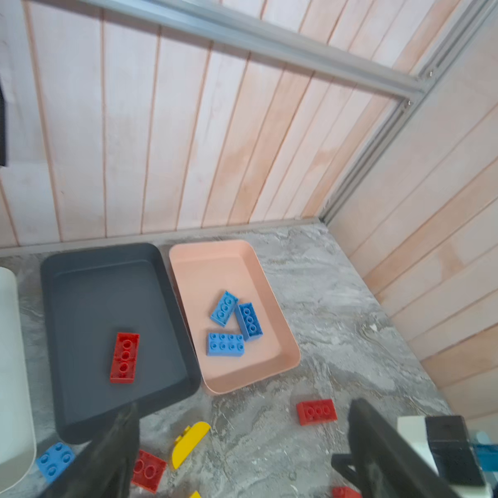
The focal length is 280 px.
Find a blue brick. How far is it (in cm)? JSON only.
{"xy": [225, 345], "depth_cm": 47.6}
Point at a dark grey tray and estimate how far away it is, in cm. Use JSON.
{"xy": [109, 293], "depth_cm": 48.2}
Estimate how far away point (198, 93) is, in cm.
44.9
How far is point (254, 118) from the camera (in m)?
0.53
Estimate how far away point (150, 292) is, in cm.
50.9
